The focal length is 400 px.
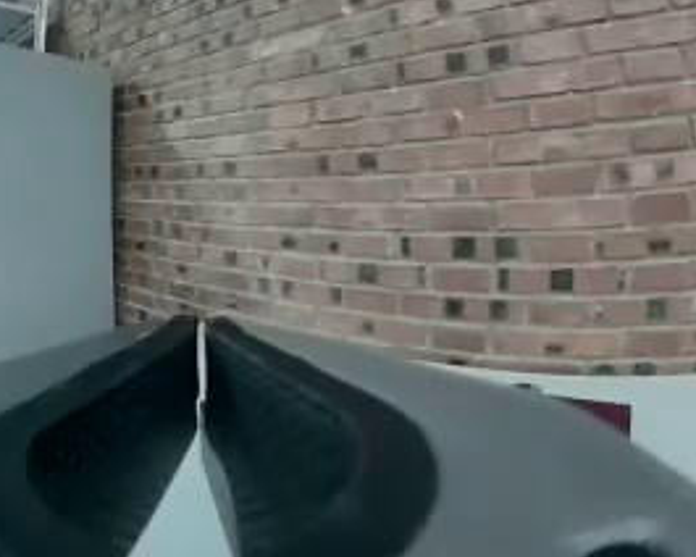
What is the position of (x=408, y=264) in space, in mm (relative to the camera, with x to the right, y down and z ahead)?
(122, -27, 859)

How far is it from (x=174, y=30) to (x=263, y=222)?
2.100 ft

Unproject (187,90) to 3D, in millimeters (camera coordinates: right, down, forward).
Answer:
(-428, -508, 947)

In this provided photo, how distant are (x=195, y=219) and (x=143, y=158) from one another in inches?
11.25

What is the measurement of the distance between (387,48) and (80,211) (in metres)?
0.946

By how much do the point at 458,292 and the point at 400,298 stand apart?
0.116 m

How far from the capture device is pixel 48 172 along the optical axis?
83.9 cm

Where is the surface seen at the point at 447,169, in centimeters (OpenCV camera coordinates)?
(19.9, -19.9, 78.2)

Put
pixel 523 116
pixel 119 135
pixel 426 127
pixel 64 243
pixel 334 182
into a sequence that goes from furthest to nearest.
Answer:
1. pixel 119 135
2. pixel 64 243
3. pixel 334 182
4. pixel 426 127
5. pixel 523 116

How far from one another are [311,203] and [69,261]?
28.37 inches

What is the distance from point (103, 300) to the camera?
3.673 ft

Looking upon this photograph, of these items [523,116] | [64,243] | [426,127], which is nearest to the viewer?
[523,116]

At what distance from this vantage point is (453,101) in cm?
74.0

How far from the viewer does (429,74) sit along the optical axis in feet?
2.424

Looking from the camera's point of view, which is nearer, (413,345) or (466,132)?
(466,132)

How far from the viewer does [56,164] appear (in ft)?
2.806

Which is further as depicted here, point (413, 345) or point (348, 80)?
point (413, 345)

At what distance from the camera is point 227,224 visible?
1.003 metres

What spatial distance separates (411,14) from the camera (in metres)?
0.712

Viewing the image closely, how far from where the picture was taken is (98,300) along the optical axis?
109.8 centimetres

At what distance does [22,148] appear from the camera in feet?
2.451

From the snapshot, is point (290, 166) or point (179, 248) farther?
point (179, 248)

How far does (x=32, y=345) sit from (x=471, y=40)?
1.306m
